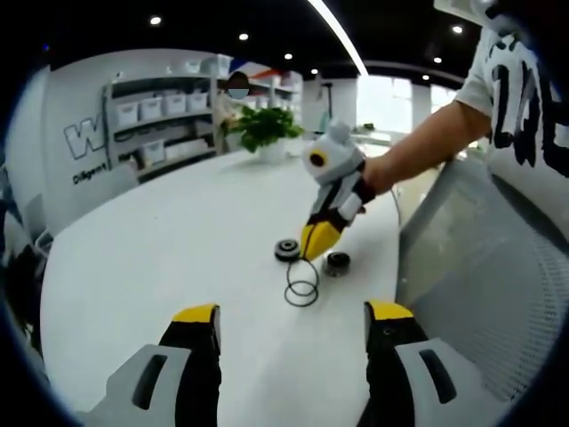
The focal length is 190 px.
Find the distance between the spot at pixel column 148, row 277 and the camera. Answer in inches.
9.8 inches
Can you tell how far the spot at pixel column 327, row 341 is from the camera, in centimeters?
17.0 centimeters
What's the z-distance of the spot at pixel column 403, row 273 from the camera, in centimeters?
29.6 centimeters
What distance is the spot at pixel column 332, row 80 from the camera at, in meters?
4.027 meters
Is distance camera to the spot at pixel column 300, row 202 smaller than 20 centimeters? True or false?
false
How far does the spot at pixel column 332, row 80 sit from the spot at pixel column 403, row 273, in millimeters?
5404 millimeters
